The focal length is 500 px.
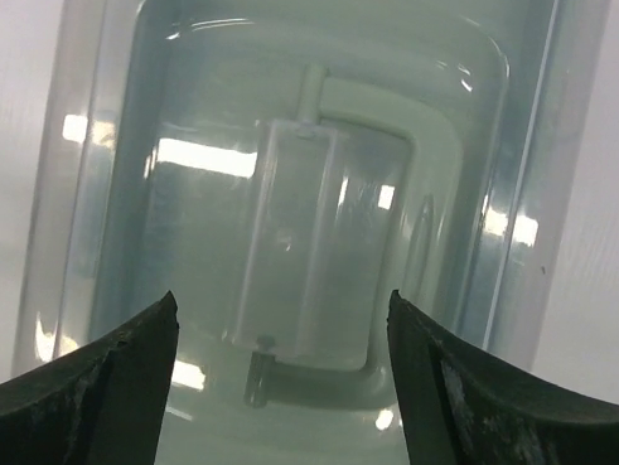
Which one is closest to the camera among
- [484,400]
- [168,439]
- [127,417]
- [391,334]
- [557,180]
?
[484,400]

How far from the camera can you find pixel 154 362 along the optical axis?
0.124 m

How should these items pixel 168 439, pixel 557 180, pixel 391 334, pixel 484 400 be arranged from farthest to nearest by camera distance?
pixel 557 180 → pixel 168 439 → pixel 391 334 → pixel 484 400

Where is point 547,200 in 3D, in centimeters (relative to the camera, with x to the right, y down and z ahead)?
(18.0, -2.4, 37.6)

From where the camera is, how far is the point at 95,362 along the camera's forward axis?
0.307 feet

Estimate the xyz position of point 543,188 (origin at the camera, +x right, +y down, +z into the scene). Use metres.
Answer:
(0.177, -0.033, 0.375)

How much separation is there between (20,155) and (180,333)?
0.951ft

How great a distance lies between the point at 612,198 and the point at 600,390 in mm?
148

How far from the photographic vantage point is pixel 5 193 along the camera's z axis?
0.386 m

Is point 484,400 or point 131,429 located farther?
point 131,429

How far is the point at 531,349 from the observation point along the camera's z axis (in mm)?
380

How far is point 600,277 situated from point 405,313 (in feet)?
1.042

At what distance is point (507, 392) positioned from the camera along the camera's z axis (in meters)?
0.077

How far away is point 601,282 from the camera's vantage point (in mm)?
377

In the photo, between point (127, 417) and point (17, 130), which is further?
point (17, 130)

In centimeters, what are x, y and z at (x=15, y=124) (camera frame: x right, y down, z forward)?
(-23.1, -8.5, 38.4)

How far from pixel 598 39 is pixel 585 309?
202mm

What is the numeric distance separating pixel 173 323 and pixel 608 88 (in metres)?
0.373

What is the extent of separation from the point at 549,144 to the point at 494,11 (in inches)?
4.20

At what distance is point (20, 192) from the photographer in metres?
0.386

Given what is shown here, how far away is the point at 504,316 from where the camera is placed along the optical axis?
380 millimetres

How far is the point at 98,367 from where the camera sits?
92 millimetres

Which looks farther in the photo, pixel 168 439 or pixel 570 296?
pixel 570 296
